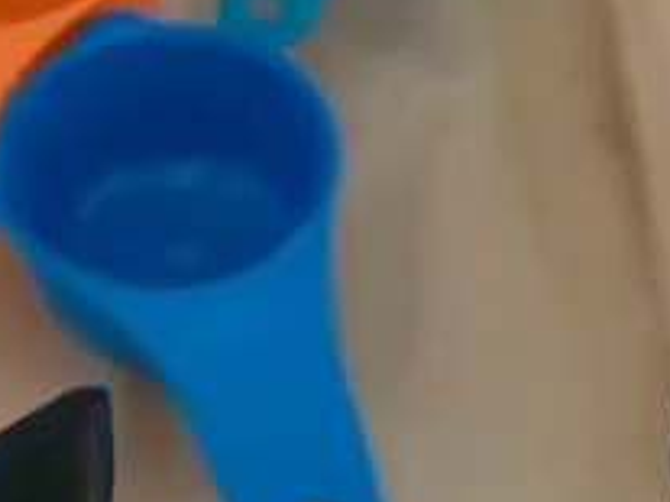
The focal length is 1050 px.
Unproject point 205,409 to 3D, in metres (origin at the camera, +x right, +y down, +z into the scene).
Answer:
(-0.026, 0.032, 0.213)

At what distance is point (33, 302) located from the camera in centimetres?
27.4

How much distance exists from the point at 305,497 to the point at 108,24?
0.429 feet

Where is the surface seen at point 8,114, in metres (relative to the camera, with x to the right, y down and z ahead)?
(-0.078, -0.033, 0.249)

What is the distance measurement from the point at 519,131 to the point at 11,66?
150 millimetres

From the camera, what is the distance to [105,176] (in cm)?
28.5

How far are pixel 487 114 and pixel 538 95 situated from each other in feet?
0.064

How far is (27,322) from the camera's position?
271mm

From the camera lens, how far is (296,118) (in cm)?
26.3

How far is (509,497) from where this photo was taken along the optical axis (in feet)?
0.829

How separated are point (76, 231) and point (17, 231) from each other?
48 millimetres

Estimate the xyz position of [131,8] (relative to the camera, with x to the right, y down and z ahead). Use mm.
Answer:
(-54, -64, 276)

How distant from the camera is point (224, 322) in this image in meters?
0.218

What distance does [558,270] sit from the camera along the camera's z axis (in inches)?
11.45

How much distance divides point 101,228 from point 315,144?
0.218 feet

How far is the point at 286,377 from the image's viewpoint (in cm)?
21.7

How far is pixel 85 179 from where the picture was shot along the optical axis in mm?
281
